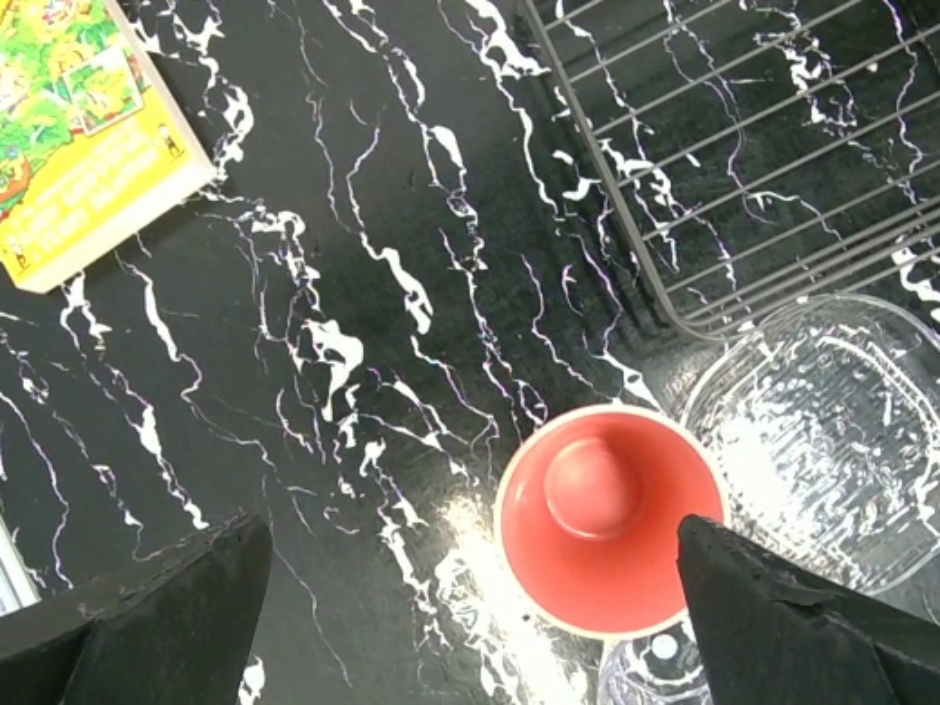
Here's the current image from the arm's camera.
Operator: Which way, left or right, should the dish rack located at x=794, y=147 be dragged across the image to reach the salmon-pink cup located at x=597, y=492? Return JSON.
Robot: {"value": "left"}
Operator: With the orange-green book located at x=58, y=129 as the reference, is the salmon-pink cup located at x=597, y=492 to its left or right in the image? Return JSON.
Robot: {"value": "right"}
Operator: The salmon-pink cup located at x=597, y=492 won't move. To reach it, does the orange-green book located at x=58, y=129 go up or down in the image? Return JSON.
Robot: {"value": "down"}
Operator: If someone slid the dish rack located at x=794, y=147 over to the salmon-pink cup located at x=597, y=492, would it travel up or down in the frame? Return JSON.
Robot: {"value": "down"}
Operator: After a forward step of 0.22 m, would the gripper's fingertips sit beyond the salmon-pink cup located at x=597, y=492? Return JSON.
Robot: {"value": true}
